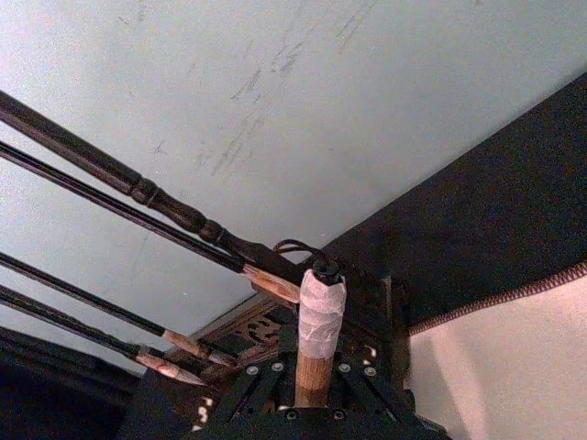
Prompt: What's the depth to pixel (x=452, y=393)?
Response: 209 mm

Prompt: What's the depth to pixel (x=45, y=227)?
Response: 530 mm

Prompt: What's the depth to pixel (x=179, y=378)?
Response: 366 mm

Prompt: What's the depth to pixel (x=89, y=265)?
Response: 591 mm

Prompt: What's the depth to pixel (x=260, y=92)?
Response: 313 mm

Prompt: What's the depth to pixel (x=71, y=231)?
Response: 525 mm

